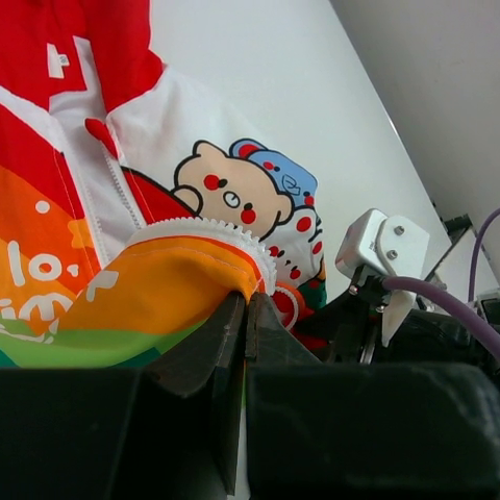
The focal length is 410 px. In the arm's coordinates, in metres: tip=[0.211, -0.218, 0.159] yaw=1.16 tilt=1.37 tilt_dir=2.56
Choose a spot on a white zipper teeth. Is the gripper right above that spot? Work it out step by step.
White zipper teeth: at (222, 231)
Where the gripper would land: (103, 358)
Gap right in the picture ~ -0.011 m (as if seen from straight overhead; perspective puts the point's pixel right of the landing spot)
Gap up in the picture ~ 0.026 m
Picture right, in the arm's axes = (cos(yaw), sin(yaw)) = (cos(1.16), sin(1.16)) = (0.399, 0.917)
Picture up, in the arm's axes = (-sin(yaw), cos(yaw)) = (-0.917, 0.399)
Move = gap right * picture right + gap up * picture up = -0.011 * (0.399, 0.917) + 0.026 * (-0.917, 0.399) = (-0.028, 0.000) m
Target = tip + move = (0.211, -0.218) + (-0.028, 0.000) = (0.183, -0.218) m
Distance to move = sqrt((-0.028)**2 + 0.000**2) = 0.028 m
Lined up (within 0.02 m)? 0.028 >= 0.02, so no
